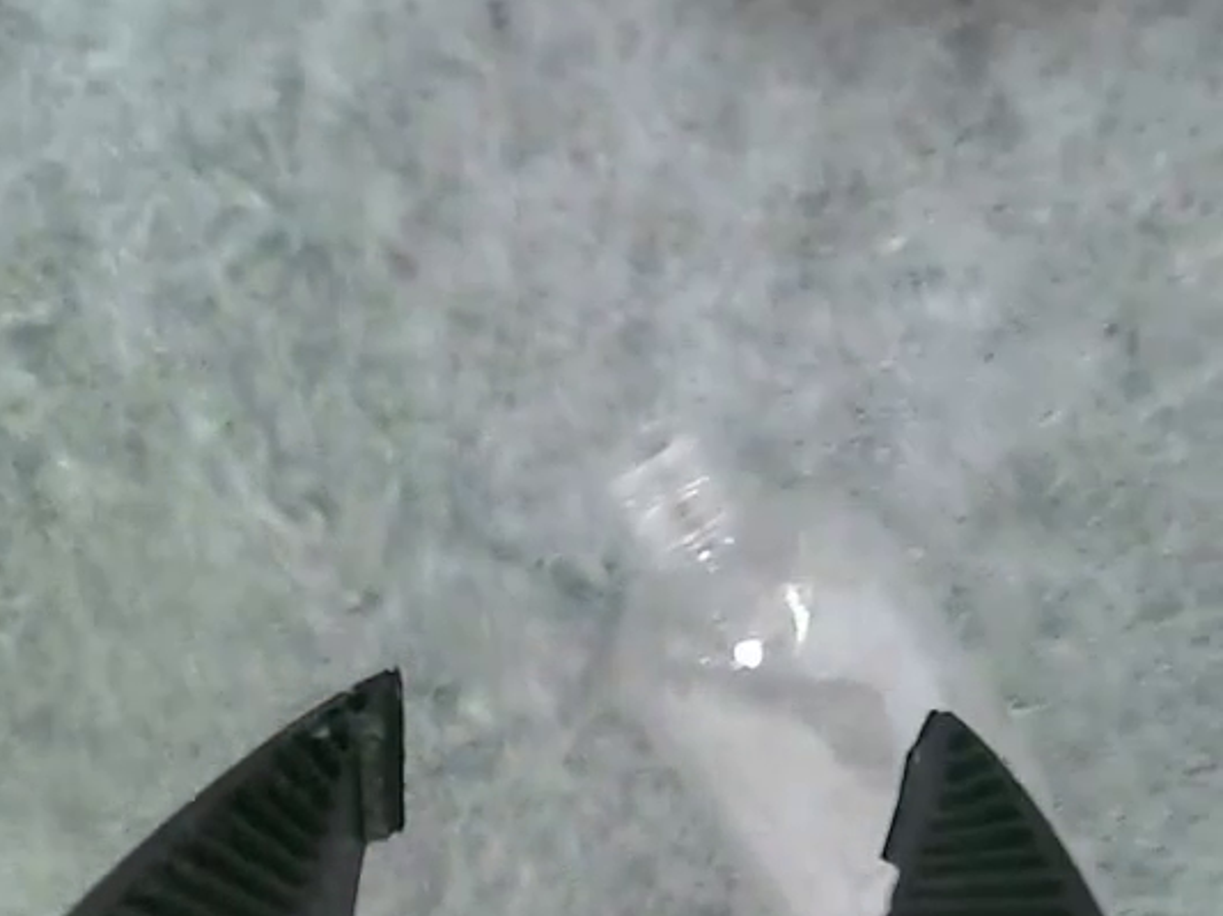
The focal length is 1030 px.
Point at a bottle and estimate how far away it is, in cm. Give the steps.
Pixel: (781, 664)
Edge pixels: (681, 772), (917, 598)
Size in pixels = √((917 − 681)² + (772 − 598)²) = 293 px
Real size ≈ 5.2 cm
Depth = focal length × real size / size in pixels = 1030 × 5.2 / 293 = 18.3 cm
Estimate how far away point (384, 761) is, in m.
0.123
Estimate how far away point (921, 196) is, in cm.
14.6
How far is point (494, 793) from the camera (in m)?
0.195
